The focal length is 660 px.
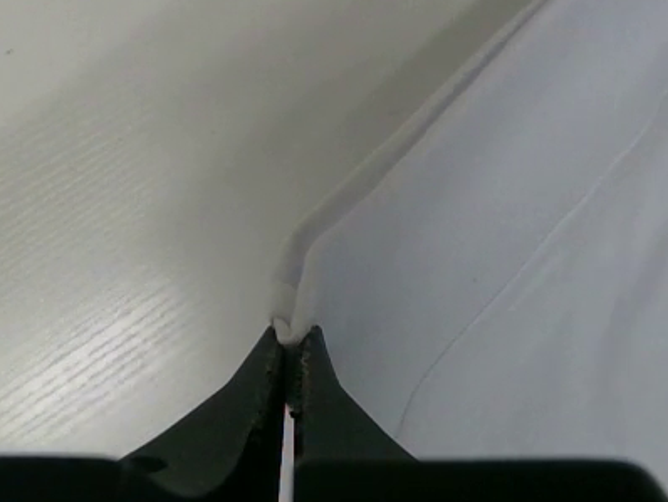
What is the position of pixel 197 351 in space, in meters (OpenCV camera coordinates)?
(-0.058, 0.043, 0.279)

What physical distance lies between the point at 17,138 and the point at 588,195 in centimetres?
23.5

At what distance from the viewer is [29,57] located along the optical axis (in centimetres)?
26.3

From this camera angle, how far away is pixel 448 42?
28.7 cm

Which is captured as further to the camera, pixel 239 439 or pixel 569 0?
pixel 569 0

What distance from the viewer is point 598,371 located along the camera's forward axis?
0.959ft

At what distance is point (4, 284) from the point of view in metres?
0.27

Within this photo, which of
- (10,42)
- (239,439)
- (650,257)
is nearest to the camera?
(239,439)

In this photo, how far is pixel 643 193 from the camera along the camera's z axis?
28.2 centimetres

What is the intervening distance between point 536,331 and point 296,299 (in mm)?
103

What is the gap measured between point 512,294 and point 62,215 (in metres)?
0.19

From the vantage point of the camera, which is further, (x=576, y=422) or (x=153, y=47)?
(x=576, y=422)

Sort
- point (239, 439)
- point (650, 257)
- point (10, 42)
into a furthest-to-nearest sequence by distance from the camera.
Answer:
point (650, 257) > point (10, 42) > point (239, 439)

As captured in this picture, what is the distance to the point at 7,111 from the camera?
0.862 ft

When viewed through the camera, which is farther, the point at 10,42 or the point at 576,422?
the point at 576,422

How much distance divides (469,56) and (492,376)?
0.454 ft

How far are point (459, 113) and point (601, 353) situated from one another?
12.4cm

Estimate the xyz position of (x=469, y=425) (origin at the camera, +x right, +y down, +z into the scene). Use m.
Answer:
(0.059, 0.076, 0.286)

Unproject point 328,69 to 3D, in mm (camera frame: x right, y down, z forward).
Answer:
(-3, -77, 280)

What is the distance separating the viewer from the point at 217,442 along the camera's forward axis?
82 millimetres

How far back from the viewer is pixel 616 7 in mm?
270

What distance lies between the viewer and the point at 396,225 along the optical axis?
0.27m

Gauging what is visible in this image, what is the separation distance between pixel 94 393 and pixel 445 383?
0.15 m
